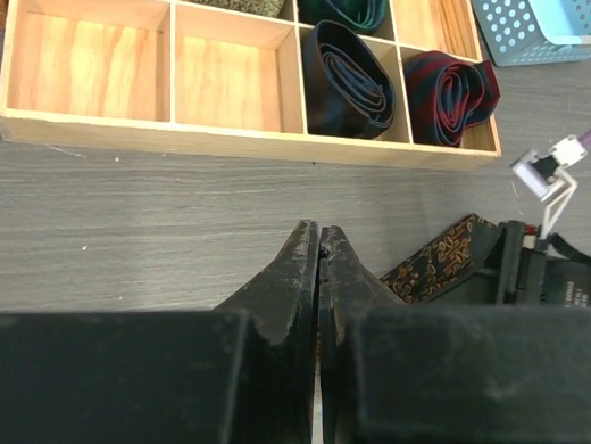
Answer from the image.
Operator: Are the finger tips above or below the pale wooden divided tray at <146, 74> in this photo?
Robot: below
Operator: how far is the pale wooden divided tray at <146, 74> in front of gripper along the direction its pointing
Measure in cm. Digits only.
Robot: 24.7
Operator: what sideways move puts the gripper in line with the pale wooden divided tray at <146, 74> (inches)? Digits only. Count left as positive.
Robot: 5.8
